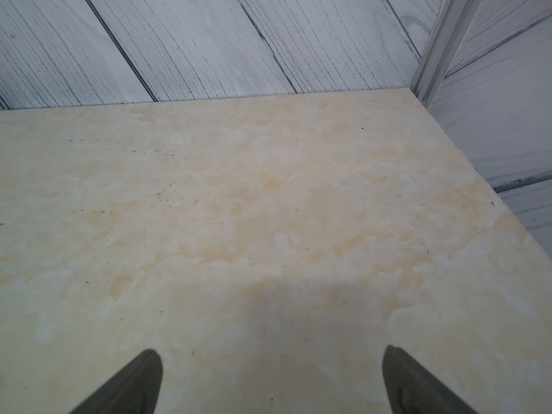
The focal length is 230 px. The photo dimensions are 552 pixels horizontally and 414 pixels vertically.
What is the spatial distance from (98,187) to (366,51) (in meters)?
0.395

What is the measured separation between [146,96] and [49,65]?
4.97 inches

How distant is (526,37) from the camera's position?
0.268 metres

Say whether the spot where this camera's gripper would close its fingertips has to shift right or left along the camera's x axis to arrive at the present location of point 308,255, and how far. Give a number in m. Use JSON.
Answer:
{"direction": "right", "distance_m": 0.028}

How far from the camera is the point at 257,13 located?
321 millimetres

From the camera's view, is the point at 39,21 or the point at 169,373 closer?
the point at 169,373

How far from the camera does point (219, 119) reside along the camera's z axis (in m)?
0.322

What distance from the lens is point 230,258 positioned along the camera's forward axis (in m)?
0.193

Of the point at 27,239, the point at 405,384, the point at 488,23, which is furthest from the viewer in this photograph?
the point at 488,23

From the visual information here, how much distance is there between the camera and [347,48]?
353 millimetres

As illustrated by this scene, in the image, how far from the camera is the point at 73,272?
18.5 centimetres

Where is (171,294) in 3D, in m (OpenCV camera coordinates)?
(-0.080, 0.063, 0.174)

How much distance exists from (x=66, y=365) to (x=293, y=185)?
219 mm

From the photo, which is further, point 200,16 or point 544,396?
point 200,16

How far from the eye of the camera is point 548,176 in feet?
0.776

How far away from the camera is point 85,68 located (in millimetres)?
342

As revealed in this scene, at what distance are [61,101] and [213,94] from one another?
23.9 cm

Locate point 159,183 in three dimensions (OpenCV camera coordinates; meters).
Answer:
(-0.125, -0.023, 0.247)

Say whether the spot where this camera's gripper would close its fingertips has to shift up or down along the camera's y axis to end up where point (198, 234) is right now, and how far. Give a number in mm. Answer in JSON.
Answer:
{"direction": "up", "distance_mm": 32}

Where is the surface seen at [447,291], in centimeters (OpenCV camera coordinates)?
(13.2, 6.1, 17.7)

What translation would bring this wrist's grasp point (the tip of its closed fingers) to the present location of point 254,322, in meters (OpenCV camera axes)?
(-0.015, 0.022, 0.070)

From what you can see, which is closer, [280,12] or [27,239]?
[27,239]

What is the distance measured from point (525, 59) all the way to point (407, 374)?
361 millimetres

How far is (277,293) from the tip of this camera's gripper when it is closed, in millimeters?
83

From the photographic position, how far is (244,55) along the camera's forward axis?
1.138 feet

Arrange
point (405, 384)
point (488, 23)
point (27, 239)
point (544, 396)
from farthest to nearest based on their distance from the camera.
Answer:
point (488, 23), point (27, 239), point (544, 396), point (405, 384)

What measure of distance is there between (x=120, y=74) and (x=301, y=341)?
41.3 cm
